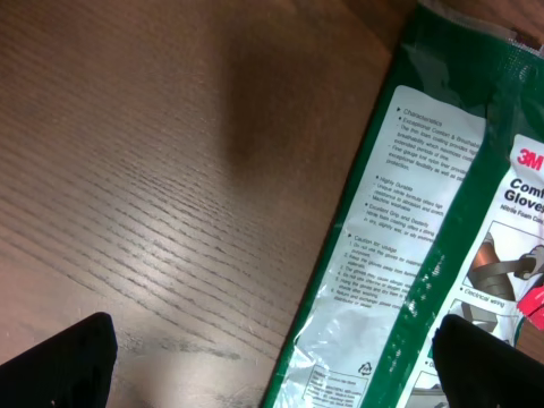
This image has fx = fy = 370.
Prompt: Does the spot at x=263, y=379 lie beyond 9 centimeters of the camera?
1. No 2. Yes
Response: 2

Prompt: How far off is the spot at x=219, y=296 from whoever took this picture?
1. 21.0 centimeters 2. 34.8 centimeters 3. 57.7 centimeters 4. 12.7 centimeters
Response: 1

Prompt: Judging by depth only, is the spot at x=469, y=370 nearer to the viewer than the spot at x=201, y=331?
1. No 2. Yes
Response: 2

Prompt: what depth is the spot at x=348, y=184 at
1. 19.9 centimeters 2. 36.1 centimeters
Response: 1

